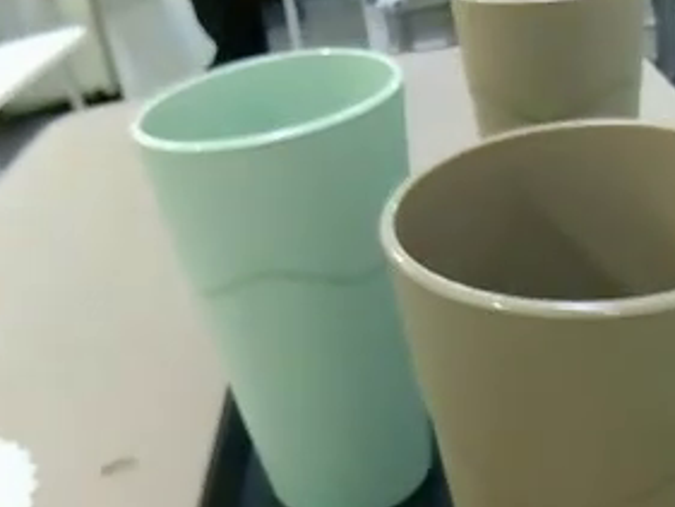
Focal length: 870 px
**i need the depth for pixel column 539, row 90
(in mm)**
351

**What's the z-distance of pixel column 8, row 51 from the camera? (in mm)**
1438

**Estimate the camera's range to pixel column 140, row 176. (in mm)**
699

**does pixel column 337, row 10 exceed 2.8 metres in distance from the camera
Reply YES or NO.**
YES.

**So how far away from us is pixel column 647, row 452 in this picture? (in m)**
0.155

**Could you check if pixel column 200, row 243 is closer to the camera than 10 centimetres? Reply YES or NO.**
NO.

